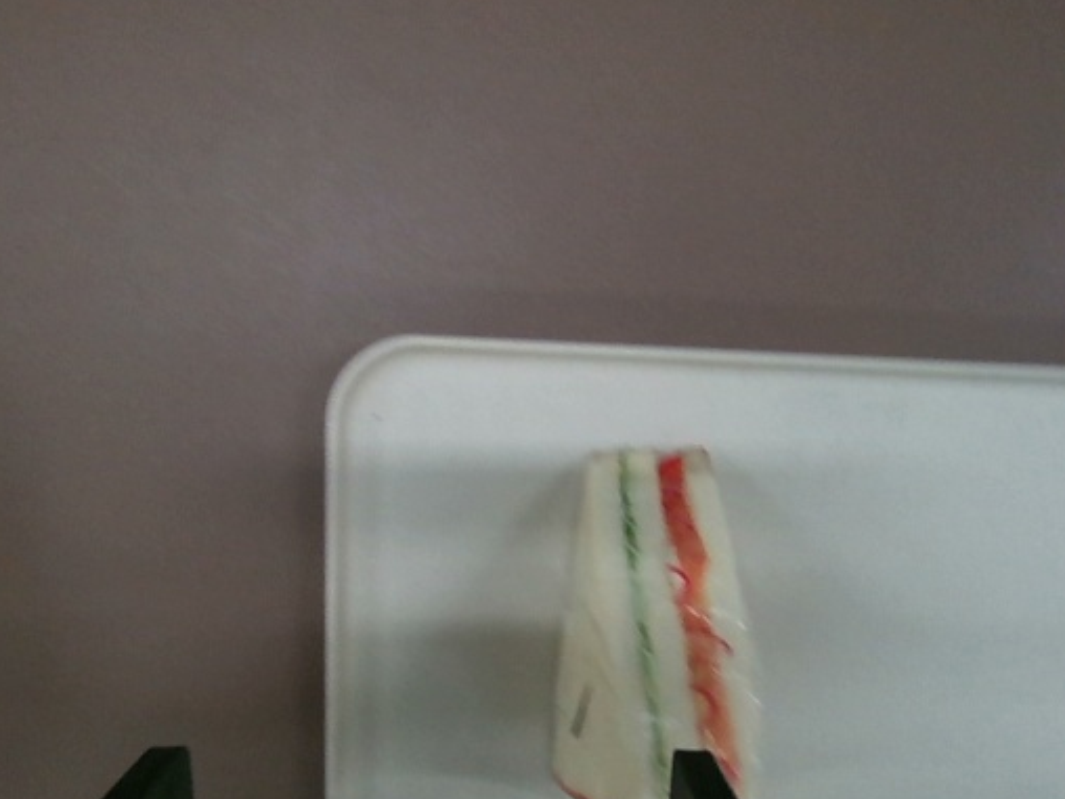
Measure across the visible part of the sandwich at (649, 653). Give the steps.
Real size: about 7.4 cm
Opposite edges: (558, 653), (753, 653)
Apparent size = 753 - 558 = 195 px
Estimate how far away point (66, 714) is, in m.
0.337
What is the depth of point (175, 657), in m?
0.336
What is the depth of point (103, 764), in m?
0.342
